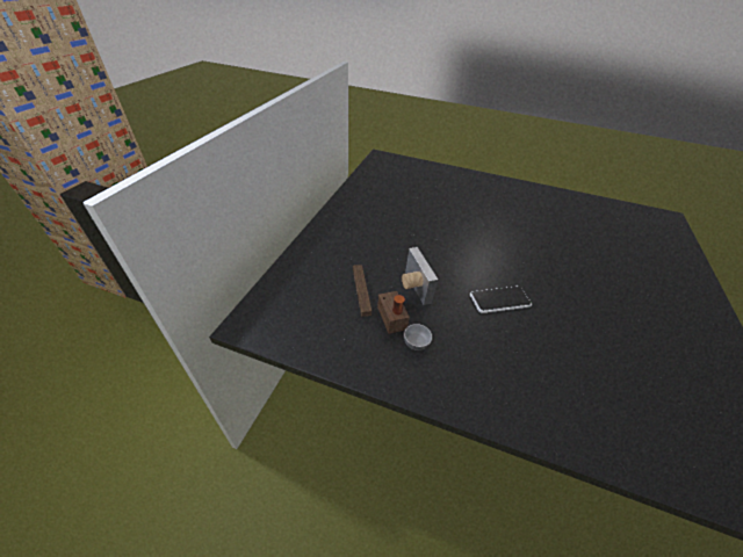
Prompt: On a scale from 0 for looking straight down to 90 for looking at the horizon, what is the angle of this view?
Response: 46°

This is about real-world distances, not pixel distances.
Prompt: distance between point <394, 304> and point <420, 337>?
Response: 109 millimetres

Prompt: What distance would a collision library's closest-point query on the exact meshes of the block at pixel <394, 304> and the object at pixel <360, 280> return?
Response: 21 millimetres

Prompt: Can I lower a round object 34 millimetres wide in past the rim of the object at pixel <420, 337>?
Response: yes

